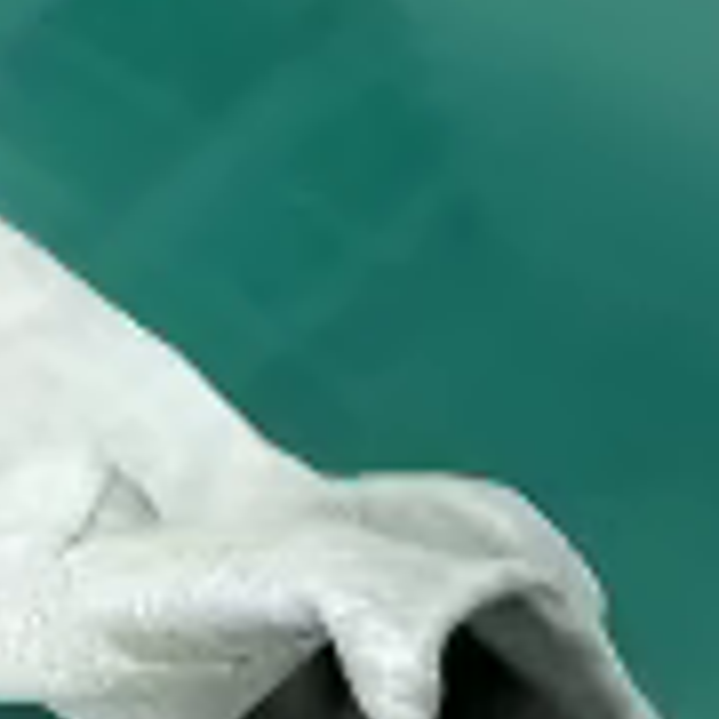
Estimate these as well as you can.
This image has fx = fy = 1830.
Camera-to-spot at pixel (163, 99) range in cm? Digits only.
90.9
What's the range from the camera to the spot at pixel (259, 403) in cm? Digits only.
79.1
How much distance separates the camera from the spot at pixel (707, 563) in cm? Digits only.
69.4
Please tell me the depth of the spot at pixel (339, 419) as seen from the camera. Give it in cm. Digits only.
77.4
